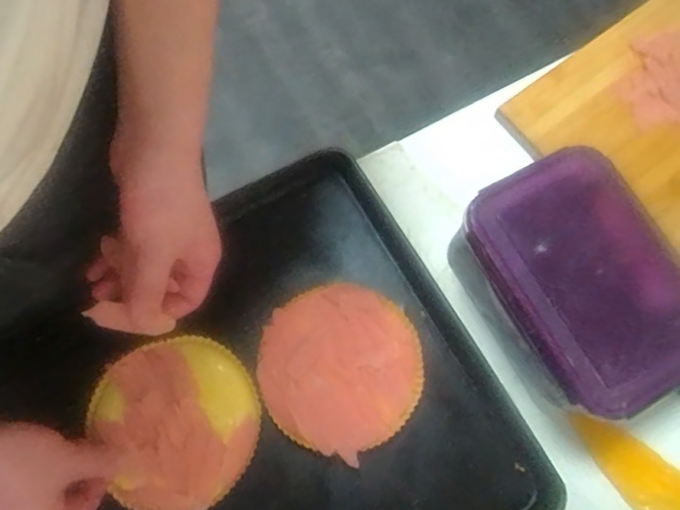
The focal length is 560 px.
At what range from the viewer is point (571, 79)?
63.9cm

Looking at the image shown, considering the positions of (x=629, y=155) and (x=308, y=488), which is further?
(x=629, y=155)

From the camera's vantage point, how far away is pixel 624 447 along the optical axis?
0.511m

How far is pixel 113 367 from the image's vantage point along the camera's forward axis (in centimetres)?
49.9

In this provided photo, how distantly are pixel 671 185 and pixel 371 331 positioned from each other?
384mm

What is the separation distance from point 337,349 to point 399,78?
1291mm

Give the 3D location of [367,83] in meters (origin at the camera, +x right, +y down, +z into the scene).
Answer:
(0.079, -0.500, 1.648)

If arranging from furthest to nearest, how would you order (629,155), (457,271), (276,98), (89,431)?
(276,98) → (629,155) → (457,271) → (89,431)

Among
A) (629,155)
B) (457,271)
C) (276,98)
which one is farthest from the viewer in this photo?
(276,98)

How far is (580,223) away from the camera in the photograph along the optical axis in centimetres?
48.4

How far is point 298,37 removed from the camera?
66.67 inches

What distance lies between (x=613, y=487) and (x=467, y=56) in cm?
140.2

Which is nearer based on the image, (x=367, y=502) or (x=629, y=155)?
(x=367, y=502)

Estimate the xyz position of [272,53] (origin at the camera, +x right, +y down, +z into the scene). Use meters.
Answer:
(-0.199, -0.596, 1.663)

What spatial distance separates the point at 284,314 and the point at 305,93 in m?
1.219

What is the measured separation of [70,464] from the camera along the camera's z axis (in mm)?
409

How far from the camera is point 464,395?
20.92 inches

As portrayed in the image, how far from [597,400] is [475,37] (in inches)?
58.56

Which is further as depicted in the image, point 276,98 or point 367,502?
point 276,98

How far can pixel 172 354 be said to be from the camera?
0.509 m

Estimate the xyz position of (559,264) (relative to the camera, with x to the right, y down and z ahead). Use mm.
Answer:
(179, 8, 465)

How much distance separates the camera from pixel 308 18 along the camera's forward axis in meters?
1.723

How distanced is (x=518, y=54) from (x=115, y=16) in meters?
1.504
